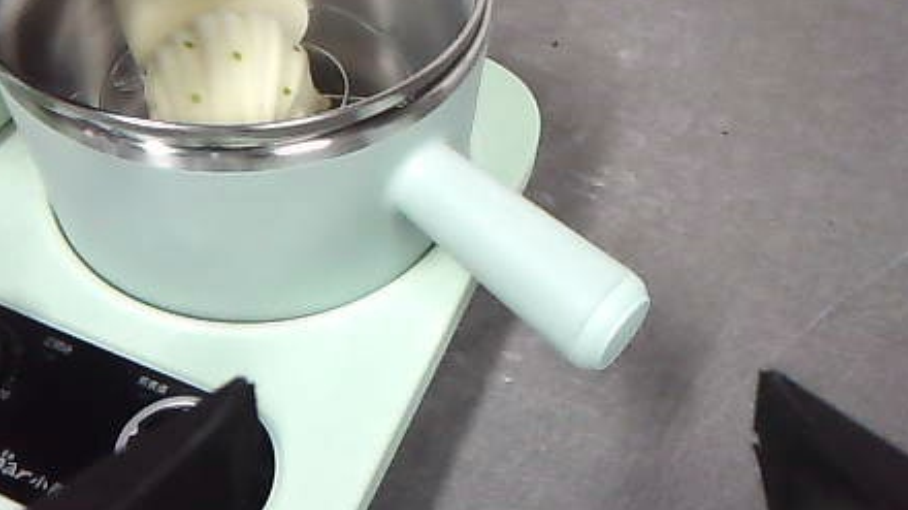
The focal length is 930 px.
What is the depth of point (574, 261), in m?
0.260
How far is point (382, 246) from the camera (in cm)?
30.2
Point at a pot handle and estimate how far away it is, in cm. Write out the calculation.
Position in the image: (545, 273)
Edges: (414, 154), (628, 339)
Span in the image = sqrt((628 - 414)^2 + (339 - 154)^2) = 283 px
Physical span ≈ 8.3 cm
Distance = focal length * physical span / span in the image = 930 * 8.3 / 283 = 27.3 cm
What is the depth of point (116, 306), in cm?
30.9
